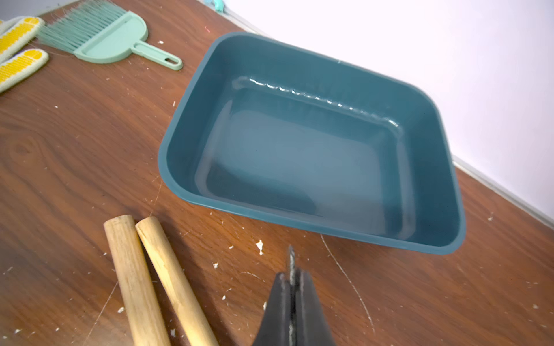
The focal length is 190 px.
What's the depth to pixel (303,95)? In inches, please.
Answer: 13.5 inches
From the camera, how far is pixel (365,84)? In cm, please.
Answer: 32.3 centimeters
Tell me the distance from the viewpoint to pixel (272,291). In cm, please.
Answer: 8.2 centimeters
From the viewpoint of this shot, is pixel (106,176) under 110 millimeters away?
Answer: no
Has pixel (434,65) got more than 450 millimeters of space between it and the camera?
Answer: no
